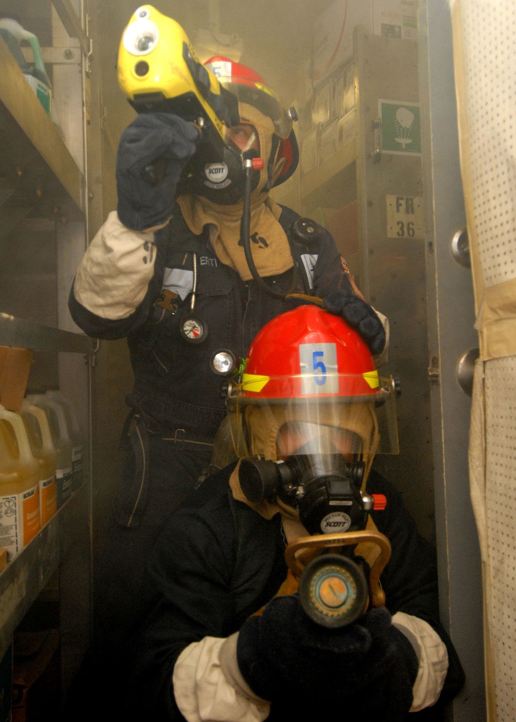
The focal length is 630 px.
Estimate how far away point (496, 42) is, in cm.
81.4
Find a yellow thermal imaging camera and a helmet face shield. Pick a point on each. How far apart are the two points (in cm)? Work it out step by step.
Yellow thermal imaging camera: pixel (175, 83), depth ≈ 102.8 cm
Helmet face shield: pixel (313, 420), depth ≈ 103.3 cm
Gap in the image plane ≈ 59.2 cm
Depth gap = 103.3 - 102.8 = 0.5 cm
Straight-line distance = √(gap in the image plane² + depth gap²) = √(59.2² + 0.5²) = 59.2 cm
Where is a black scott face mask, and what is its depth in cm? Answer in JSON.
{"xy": [310, 486], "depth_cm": 96.8}
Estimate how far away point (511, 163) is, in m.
0.802
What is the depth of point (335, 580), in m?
0.821
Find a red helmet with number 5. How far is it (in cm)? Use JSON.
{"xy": [311, 388], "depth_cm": 103.0}
